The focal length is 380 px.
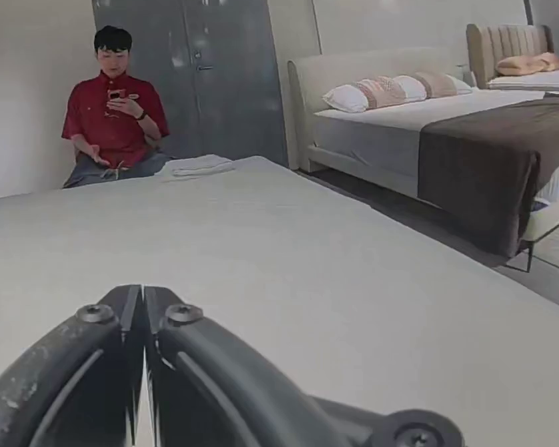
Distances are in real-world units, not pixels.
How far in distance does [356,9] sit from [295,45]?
0.739 metres

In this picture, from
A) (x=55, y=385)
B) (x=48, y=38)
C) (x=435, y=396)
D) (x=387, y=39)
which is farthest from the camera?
(x=387, y=39)

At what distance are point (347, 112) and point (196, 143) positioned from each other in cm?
122.3

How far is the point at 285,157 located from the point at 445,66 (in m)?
1.896

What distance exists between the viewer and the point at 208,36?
2730mm

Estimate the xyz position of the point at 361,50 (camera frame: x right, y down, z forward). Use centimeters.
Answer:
(83.7, -150.8, 325.7)

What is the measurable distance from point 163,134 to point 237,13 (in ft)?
5.141

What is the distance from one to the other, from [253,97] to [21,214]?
7.782 ft

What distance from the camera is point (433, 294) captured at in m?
0.548

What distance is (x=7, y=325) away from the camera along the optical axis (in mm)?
462

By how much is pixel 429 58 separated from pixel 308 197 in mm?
3119

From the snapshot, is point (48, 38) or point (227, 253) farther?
point (48, 38)

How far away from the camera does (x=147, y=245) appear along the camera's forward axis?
762 mm

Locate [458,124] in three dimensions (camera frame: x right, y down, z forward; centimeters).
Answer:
(89.4, -41.3, 172.5)

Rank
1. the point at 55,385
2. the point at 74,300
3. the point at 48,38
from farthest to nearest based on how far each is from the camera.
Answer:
the point at 48,38
the point at 74,300
the point at 55,385

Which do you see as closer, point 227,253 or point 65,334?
point 65,334

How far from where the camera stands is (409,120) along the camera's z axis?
2.027 meters

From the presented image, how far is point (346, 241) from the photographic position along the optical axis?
2.424ft

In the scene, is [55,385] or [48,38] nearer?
[55,385]

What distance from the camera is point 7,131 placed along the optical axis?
7.503ft

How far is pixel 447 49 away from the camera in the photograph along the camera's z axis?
3510 mm

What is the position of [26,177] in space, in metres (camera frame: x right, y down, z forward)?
(-1.925, -0.295, 2.447)

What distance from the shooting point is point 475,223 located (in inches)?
62.40
